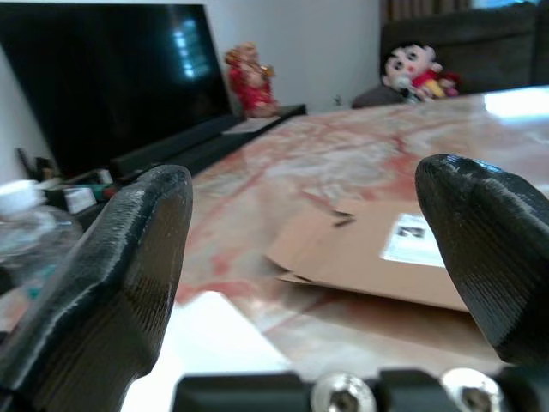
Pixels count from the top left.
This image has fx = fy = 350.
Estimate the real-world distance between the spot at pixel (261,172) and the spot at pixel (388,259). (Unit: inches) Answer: 14.1
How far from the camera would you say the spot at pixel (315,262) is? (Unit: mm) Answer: 290
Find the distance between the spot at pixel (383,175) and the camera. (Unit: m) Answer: 0.461
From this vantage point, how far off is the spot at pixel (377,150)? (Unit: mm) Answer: 560
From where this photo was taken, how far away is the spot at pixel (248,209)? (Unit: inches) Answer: 18.2
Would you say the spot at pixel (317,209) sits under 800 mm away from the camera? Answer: yes
